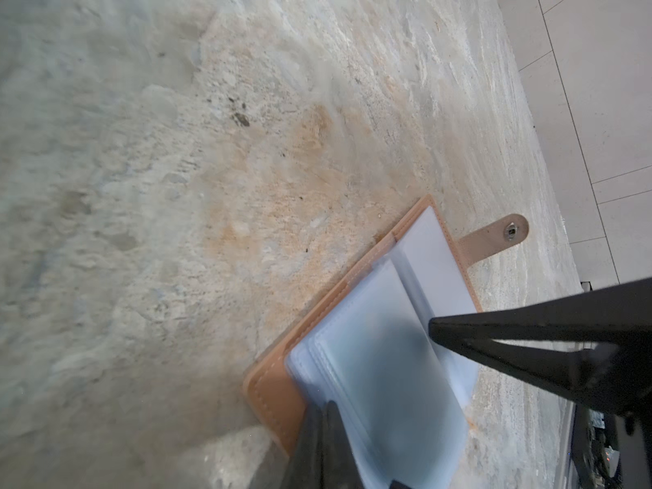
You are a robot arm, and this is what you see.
Camera distance of the point at column 69, row 178?
I'd say 70 millimeters.

Give me the range from the camera to the point at column 151, row 229.
Looks like 79 millimeters.

Distance between the point at column 320, row 332 and the point at column 69, row 178 please
About 82 millimeters apart.

the depth at the point at column 398, row 42?
Close to 213 millimeters.

